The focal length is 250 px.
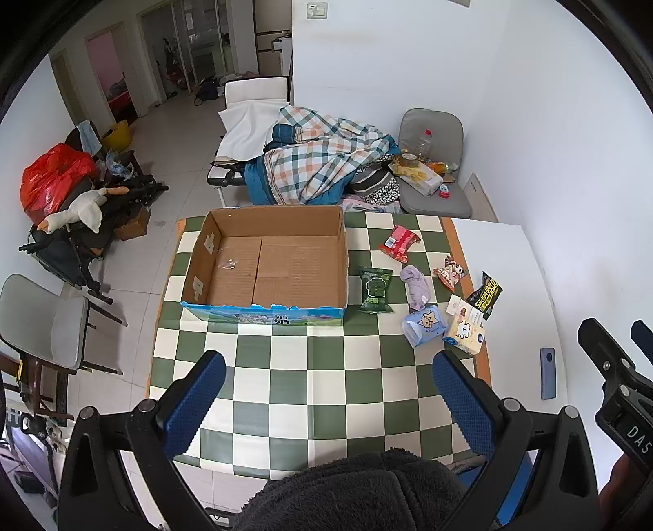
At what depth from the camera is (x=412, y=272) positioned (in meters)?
0.56

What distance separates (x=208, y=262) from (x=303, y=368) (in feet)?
1.09

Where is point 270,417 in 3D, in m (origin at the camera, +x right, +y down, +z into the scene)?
(-0.116, 0.281, 0.440)

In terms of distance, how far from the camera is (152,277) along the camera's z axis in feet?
4.43

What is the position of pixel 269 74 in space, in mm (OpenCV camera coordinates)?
(-871, -3048, 2750)

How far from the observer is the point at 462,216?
112.3 cm

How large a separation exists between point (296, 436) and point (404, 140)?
1351mm

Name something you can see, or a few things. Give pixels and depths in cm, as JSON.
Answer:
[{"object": "cardboard box", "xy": [269, 265], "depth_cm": 59.3}]

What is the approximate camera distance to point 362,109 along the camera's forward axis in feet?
3.51

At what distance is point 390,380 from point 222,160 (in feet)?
4.28

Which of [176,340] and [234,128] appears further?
[234,128]

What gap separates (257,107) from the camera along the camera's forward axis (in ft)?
3.66

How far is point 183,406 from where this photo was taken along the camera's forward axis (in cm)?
7.1

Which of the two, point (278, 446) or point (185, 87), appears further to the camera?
point (185, 87)

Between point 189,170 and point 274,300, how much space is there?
197.4 cm

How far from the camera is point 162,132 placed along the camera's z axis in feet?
7.39

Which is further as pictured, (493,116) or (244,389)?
(493,116)

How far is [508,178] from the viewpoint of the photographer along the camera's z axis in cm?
81.1
